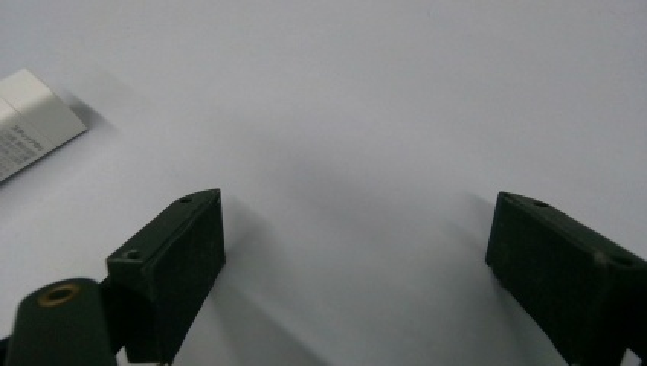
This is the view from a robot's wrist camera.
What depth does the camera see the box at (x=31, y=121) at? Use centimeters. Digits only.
10.6
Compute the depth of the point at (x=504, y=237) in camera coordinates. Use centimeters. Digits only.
8.2
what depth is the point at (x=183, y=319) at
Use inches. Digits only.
2.6
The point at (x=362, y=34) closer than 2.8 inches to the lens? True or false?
false
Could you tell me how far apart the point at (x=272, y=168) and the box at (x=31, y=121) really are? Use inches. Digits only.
3.1
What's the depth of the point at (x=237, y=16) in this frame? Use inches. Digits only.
6.2
